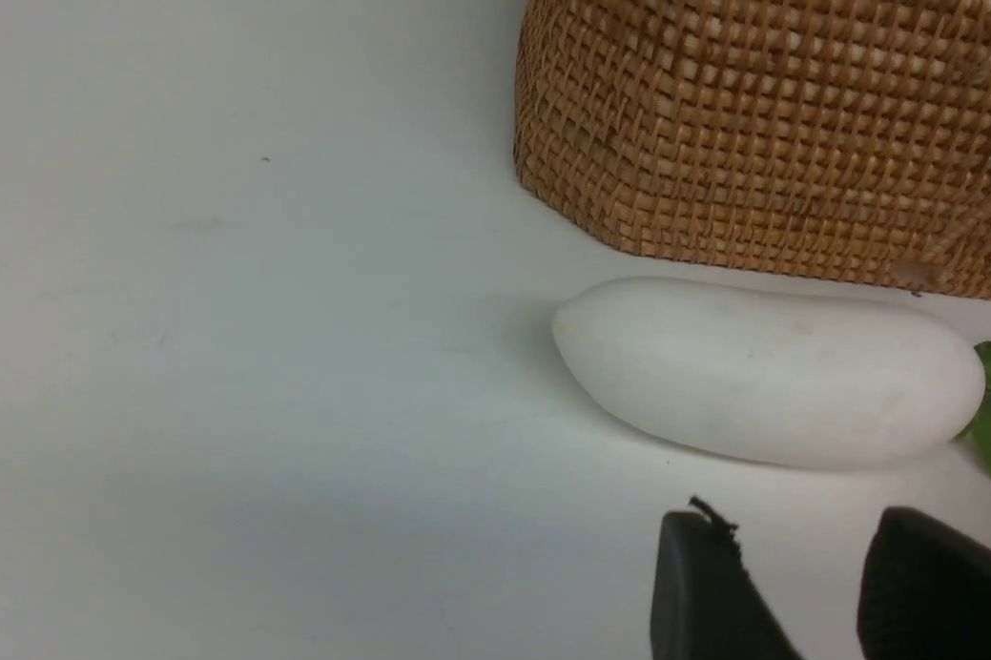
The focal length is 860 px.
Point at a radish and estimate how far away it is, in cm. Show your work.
Pixel: (787, 380)
Edges: (561, 352), (981, 400)
Size in pixels = √((981 - 561)² + (400 - 352)²) = 423 px
Actual size ≈ 12.2 cm
Depth = focal length × actual size / size in pixels = 860 × 12.2 / 423 = 24.8 cm
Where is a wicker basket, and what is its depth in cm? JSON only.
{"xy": [813, 136], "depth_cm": 30.0}
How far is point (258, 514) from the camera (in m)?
0.234
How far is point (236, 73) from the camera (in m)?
0.388
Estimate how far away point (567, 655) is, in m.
0.219
